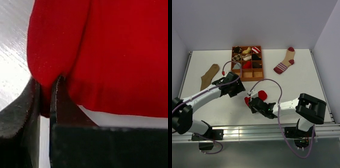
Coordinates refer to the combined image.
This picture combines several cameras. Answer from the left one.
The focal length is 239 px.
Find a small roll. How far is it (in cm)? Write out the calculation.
Pixel: (59, 12)
Edges: (29, 17), (82, 31)
Size in the image = √((82 − 29)² + (31 − 17)²) = 55 px
True size ≈ 3.1 cm
Distance = focal length × true size ÷ size in the image = 239 × 3.1 ÷ 55 = 13.5 cm
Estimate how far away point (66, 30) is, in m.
0.13
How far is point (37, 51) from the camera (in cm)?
13.2
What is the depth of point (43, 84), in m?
0.12
